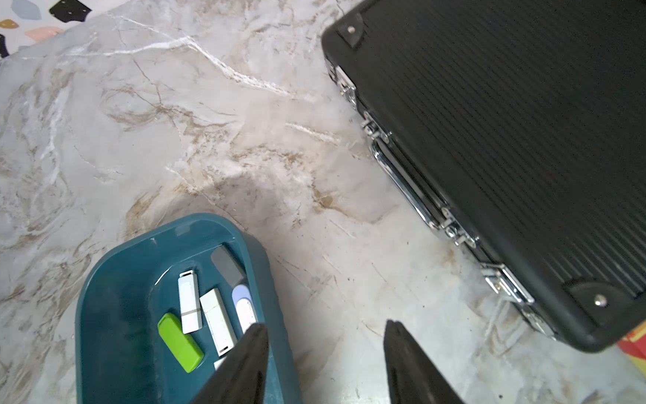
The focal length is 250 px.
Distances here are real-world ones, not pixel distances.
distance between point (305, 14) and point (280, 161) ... 7.2 in
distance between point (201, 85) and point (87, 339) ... 10.7 in
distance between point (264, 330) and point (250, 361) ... 0.6 in
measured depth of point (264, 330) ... 3.6 in
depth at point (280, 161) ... 10.9 in
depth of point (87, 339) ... 8.5 in
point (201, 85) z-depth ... 12.6 in
